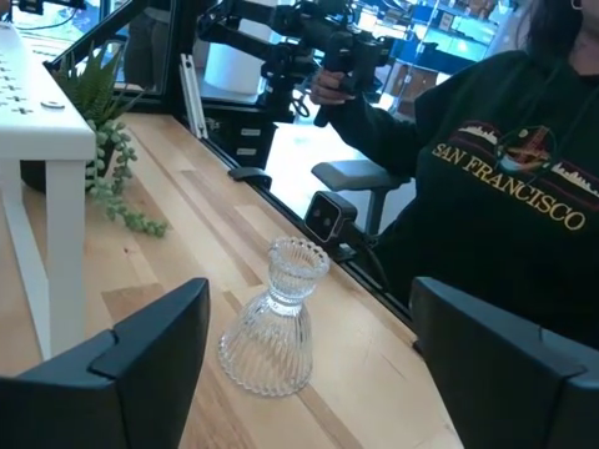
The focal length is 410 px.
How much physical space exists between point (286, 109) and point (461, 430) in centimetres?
85.6

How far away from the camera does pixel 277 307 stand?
26.6cm

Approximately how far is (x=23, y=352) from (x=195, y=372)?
21.8 centimetres

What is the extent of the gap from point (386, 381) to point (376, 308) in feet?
0.286

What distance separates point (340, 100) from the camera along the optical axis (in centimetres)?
81.1

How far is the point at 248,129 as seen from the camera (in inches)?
33.45

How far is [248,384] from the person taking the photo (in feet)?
0.885

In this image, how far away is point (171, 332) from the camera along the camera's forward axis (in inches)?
3.01

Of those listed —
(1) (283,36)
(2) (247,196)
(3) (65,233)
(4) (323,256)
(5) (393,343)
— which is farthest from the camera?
(1) (283,36)

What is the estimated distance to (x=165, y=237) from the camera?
0.393 meters

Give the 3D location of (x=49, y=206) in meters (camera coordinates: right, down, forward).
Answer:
(-0.110, -0.008, 0.170)

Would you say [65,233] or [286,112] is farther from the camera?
[286,112]

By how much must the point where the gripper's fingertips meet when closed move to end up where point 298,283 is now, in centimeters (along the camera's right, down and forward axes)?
(-0.4, 1.6, 14.1)

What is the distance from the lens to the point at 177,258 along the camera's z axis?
0.371 m

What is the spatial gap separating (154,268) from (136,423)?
304 mm

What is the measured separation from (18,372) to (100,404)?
0.237 meters

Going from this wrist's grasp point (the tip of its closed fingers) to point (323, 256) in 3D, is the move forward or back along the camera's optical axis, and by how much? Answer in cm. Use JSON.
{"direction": "forward", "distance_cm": 14.8}

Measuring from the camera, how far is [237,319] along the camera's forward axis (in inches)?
11.28

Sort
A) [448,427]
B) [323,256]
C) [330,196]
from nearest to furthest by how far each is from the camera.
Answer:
[323,256]
[448,427]
[330,196]

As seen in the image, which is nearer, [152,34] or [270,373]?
[270,373]

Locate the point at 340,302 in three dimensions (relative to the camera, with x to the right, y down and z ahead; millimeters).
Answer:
(38, 74, 384)

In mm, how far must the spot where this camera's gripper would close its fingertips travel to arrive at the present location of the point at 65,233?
134

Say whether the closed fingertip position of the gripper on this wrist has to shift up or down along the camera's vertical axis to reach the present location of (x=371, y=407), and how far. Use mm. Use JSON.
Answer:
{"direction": "down", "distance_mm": 110}

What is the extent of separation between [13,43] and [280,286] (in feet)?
0.800

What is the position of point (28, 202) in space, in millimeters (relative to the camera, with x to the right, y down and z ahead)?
(-264, -21, 376)

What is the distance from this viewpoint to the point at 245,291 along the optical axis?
35.9cm
